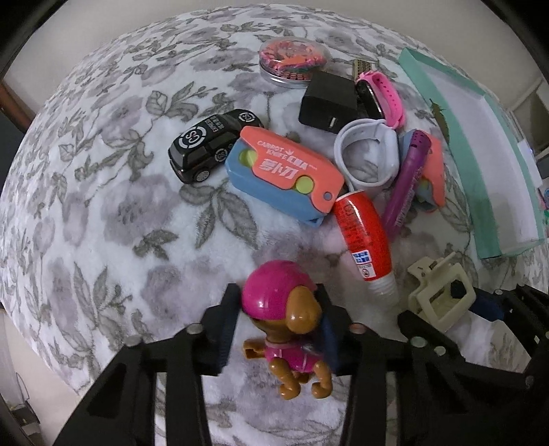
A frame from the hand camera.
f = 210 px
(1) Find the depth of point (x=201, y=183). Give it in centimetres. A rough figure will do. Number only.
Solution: 14
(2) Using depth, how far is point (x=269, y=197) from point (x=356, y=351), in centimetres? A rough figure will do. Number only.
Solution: 9
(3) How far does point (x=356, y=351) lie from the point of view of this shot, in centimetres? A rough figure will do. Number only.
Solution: 7
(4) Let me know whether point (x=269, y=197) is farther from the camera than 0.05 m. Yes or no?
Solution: yes
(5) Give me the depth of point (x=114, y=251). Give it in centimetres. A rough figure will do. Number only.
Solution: 13
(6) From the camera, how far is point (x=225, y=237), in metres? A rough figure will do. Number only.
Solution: 0.13
